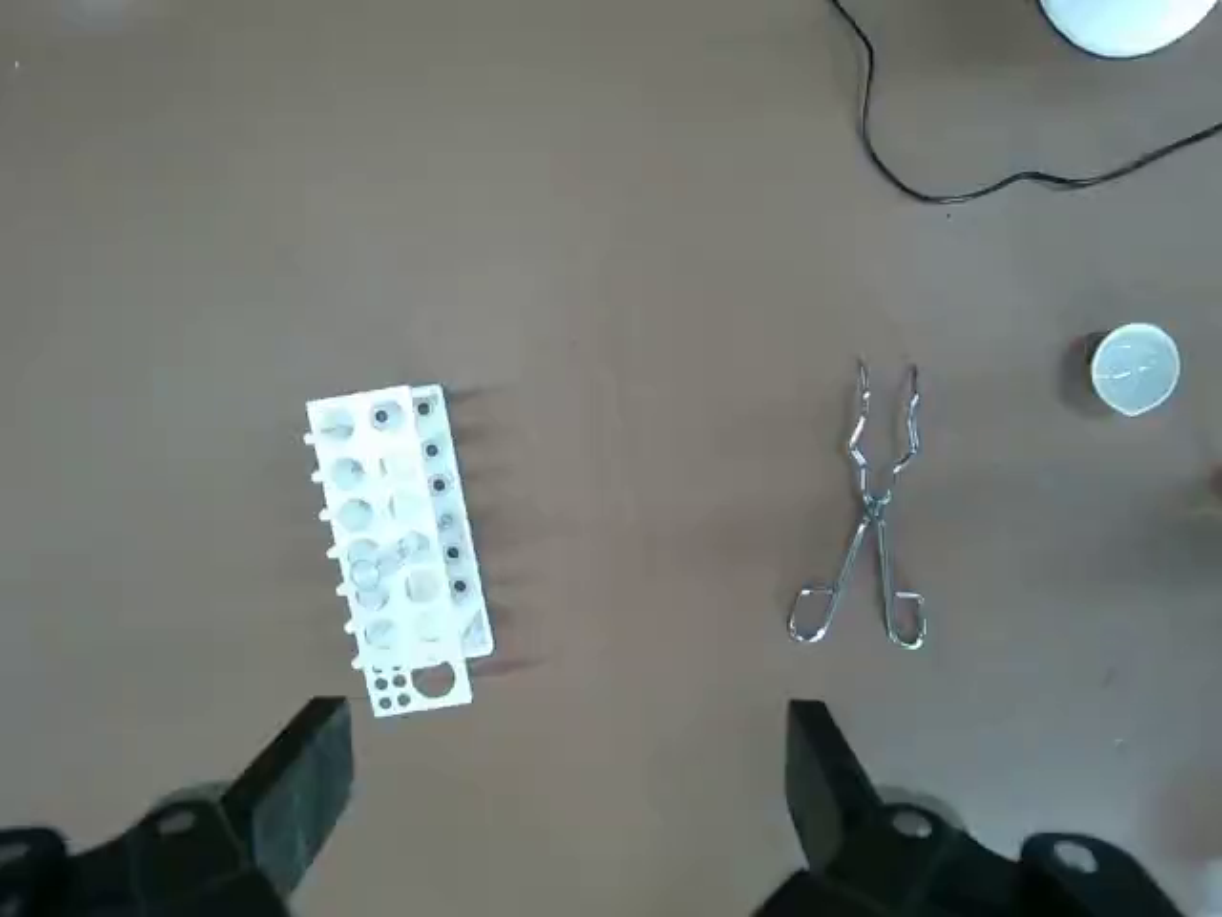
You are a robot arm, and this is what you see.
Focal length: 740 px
Lengthwise, the white test-tube rack comes in at around 0.22 metres.
From the viewpoint of this photo, the white test-tube rack is 0.50 metres away.
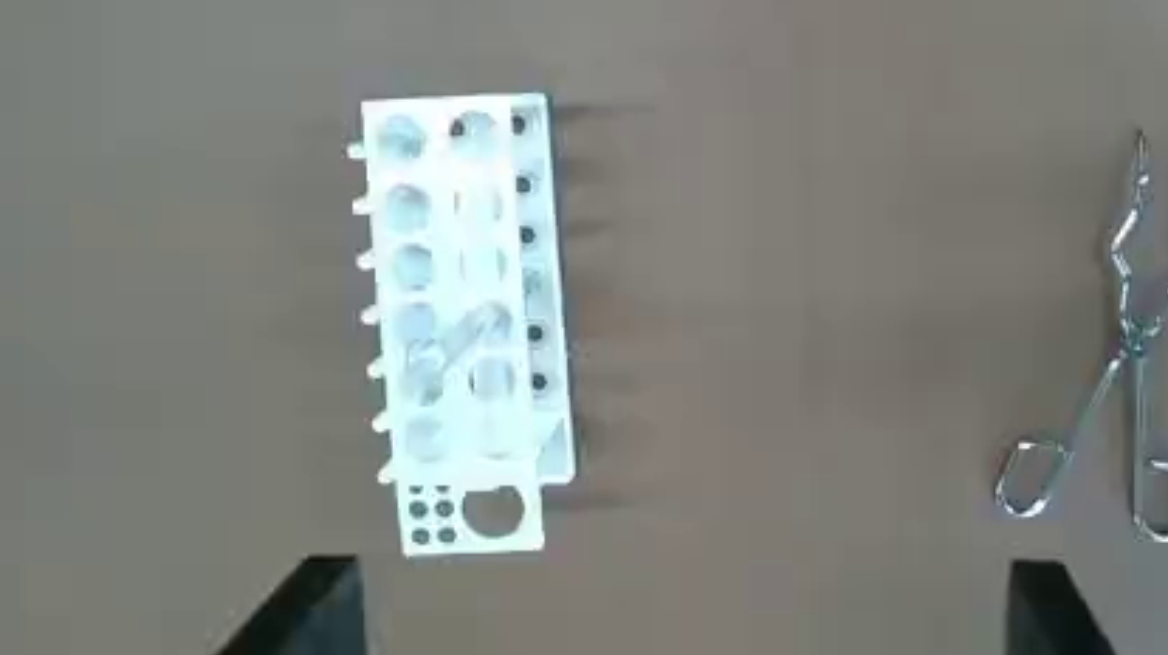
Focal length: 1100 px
Lengthwise, the tube rack comes in at around 0.22 metres.
From the viewpoint of this photo, the tube rack is 0.52 metres away.
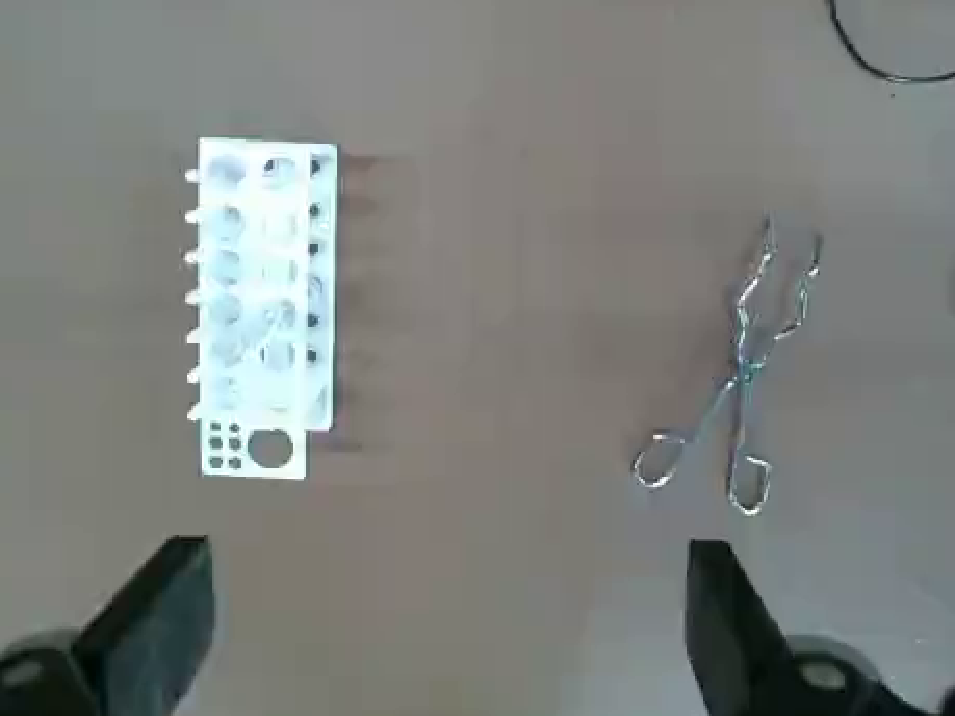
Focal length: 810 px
From the viewpoint of this photo, the white test-tube rack is 0.52 metres away.
